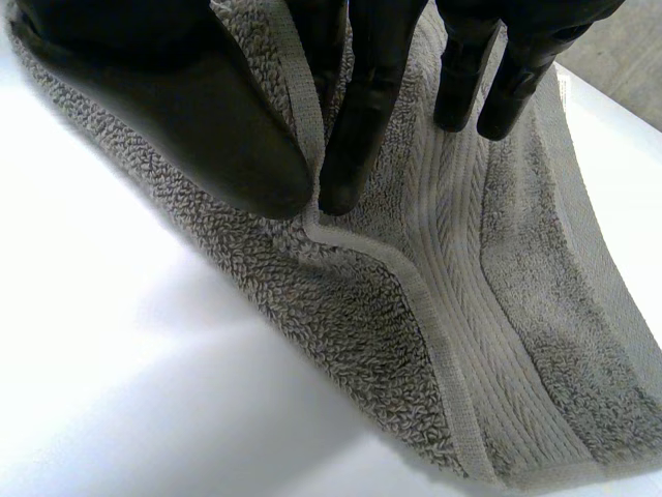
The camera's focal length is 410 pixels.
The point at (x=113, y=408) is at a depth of 0.17 m.
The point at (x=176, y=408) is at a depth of 0.18 m.
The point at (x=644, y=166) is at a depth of 0.45 m.
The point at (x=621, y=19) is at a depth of 0.56 m.
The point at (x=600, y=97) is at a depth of 0.57 m.
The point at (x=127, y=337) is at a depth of 0.19 m.
